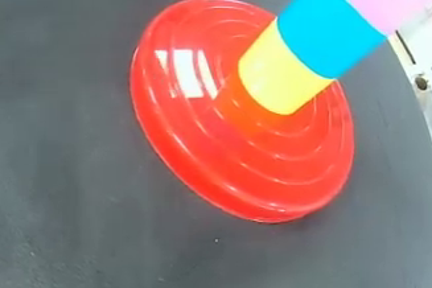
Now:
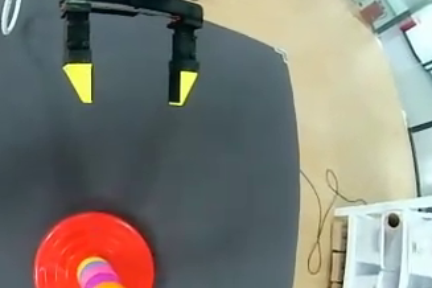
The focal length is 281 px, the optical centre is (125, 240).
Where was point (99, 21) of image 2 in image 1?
out of view
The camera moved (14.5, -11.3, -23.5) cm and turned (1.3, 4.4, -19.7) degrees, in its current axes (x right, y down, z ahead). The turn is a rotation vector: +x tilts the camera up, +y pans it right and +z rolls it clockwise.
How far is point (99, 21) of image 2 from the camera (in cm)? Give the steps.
Match in image 1: out of view, so can't triangulate
Depth ≈ 39.4 cm
